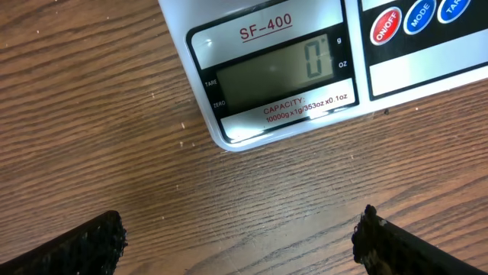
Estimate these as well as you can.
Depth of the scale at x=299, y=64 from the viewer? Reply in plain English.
From the lens, the scale at x=299, y=64 is about 11.2 cm away.

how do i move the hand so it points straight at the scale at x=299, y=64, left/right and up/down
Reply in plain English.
Lining the jaws up with the scale at x=299, y=64 requires a translation of 2.5 cm to the right and 5.3 cm up.

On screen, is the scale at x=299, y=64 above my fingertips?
Yes.

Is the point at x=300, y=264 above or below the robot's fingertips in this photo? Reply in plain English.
In the photo, the point at x=300, y=264 is below the robot's fingertips.

